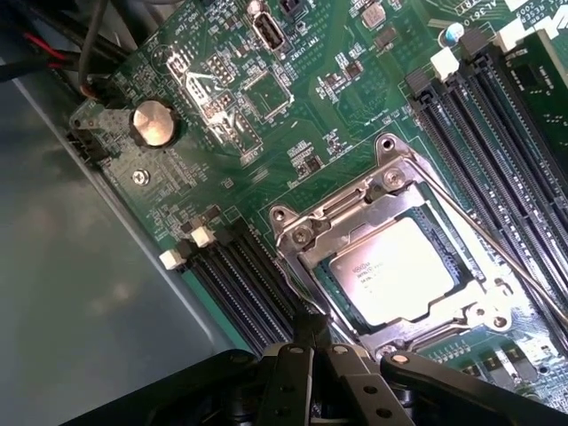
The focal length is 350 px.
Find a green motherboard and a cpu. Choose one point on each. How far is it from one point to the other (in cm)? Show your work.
Green motherboard: pixel (294, 98), depth ≈ 14.8 cm
Cpu: pixel (398, 272), depth ≈ 15.2 cm
Difference in the image plane ≈ 8.7 cm
Depth difference = 15.2 − 14.8 = 0.4 cm
Distance = √(difference in the image plane² + depth difference²) = √(8.7² + 0.4²) = 8.7 cm
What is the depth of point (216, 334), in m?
0.183
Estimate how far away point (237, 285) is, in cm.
17.3
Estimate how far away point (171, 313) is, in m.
0.167
